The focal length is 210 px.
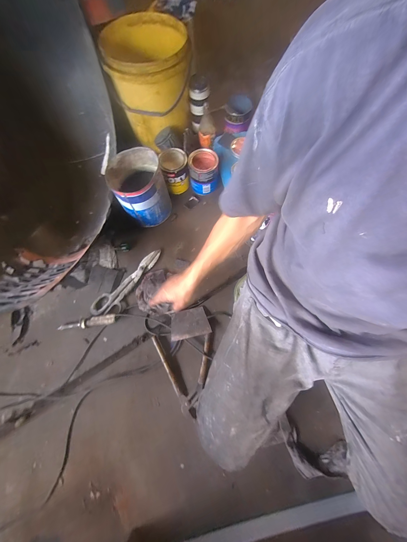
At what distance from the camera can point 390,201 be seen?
171mm

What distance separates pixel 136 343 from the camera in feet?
2.249

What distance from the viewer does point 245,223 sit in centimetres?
42.5

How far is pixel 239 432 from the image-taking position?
1.324ft

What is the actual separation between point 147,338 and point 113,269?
262 millimetres

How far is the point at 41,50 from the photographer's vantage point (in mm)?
649

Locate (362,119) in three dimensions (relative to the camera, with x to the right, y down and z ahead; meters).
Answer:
(0.109, -0.104, 0.146)

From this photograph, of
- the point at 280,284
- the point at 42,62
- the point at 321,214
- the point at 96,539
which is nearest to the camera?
the point at 321,214

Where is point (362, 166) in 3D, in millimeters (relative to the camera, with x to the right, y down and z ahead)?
(123, -81, 164)

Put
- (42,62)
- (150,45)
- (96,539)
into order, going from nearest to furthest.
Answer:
(96,539), (42,62), (150,45)

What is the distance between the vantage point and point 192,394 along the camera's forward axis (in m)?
0.599

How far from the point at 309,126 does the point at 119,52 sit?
915mm

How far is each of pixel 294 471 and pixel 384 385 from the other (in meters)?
0.353

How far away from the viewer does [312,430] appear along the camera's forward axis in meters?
0.569

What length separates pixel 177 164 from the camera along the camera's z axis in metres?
0.776

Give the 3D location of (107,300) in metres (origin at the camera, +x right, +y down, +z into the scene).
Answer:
(-0.309, 0.096, 0.686)

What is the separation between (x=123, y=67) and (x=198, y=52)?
93.4 centimetres

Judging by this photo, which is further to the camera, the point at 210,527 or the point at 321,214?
the point at 210,527

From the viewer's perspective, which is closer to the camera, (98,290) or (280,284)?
(280,284)

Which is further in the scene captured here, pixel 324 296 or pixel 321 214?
pixel 324 296

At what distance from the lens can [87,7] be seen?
0.646 meters

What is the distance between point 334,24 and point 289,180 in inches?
4.00

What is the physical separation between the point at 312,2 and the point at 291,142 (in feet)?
6.416
